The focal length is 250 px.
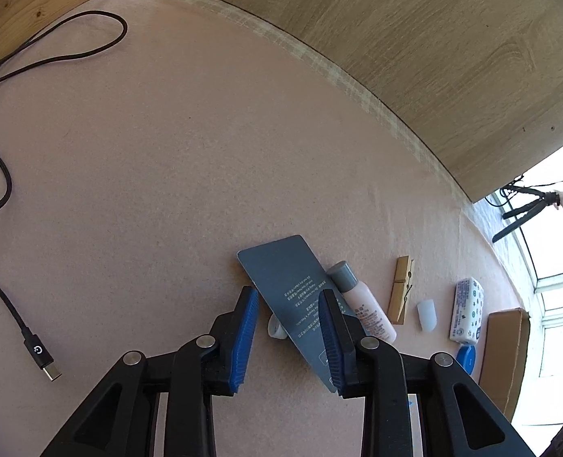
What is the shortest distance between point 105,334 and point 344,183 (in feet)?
0.641

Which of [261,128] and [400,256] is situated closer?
[261,128]

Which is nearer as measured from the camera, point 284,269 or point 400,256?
point 284,269

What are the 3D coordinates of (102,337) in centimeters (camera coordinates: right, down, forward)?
(-9.3, 5.6, 9.5)

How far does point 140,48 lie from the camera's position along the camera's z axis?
0.461ft

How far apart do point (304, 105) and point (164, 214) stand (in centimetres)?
15.1

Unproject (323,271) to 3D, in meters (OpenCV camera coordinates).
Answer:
(0.027, 0.027, 0.155)

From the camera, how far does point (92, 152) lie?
4.43 inches

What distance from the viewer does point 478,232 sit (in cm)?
32.7

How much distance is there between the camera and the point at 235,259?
0.140 m

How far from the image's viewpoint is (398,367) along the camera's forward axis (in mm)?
60

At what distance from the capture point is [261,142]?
16.9 centimetres

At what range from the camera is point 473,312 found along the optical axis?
21.1cm

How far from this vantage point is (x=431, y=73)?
0.709 feet

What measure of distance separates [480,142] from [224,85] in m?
0.341

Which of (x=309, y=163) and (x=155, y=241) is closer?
(x=155, y=241)

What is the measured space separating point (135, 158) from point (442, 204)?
33.1 centimetres
